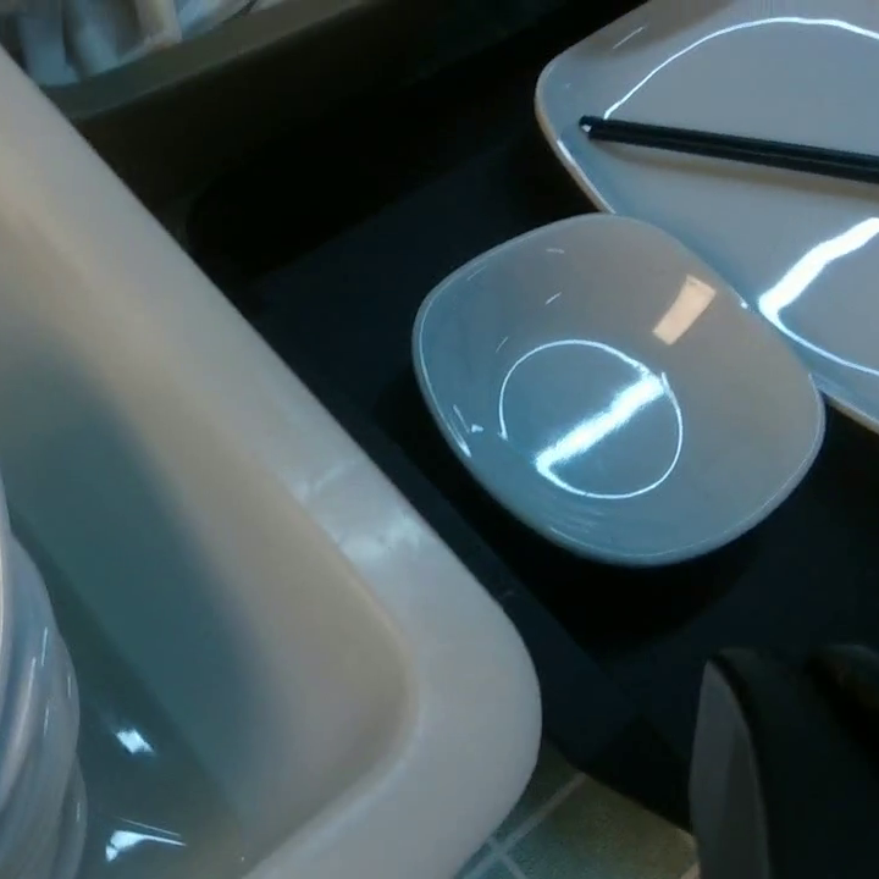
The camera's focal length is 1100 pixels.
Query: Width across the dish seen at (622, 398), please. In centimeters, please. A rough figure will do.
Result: 13 centimeters.
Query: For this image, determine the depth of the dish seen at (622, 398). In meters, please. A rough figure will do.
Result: 0.39 meters.
